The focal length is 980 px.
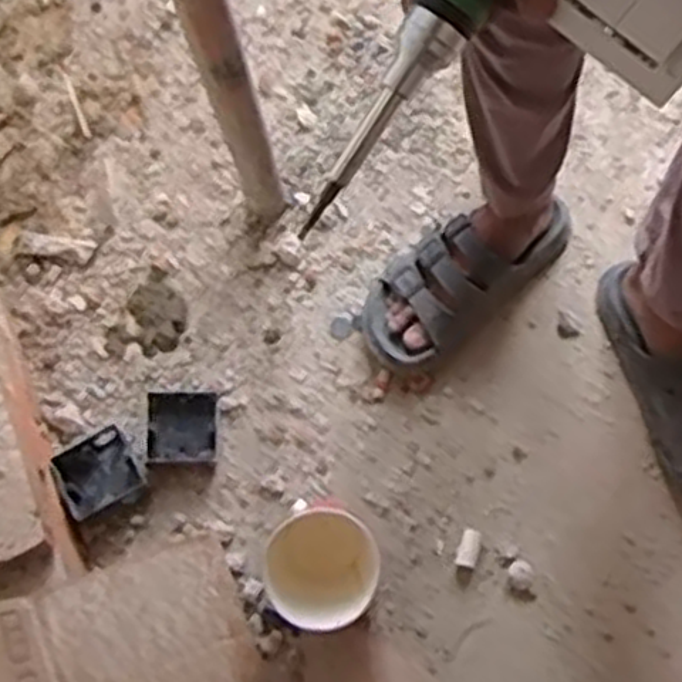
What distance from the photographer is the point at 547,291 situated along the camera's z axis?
1.09 metres

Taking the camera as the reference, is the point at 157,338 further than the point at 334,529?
Yes

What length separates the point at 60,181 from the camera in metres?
1.12

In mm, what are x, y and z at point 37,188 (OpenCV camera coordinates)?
(-345, -175, 1114)

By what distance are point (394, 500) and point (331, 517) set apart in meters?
0.08

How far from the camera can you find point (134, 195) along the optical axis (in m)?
1.11

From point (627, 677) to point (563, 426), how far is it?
24.8cm

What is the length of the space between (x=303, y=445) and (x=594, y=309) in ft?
1.16

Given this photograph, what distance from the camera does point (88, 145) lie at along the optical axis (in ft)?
3.69

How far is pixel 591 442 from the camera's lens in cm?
103.1

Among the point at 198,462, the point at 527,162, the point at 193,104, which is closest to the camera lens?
the point at 527,162

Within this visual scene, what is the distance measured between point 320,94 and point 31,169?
346 mm

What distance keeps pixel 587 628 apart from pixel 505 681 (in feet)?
0.32

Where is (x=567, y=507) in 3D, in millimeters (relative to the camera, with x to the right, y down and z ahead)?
(233, 171, 1015)

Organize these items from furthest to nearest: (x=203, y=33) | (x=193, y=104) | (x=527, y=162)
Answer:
(x=193, y=104) → (x=527, y=162) → (x=203, y=33)

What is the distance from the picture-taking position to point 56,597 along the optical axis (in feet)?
2.93

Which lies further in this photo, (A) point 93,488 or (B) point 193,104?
(B) point 193,104

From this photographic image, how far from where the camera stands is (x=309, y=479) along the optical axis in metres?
1.02

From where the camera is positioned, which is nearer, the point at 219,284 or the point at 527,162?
the point at 527,162

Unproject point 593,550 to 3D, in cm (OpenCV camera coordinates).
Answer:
(25.7, 21.3, 100.9)

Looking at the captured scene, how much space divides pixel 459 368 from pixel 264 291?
0.23m

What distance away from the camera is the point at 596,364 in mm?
1058

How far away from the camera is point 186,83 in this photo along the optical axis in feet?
3.79
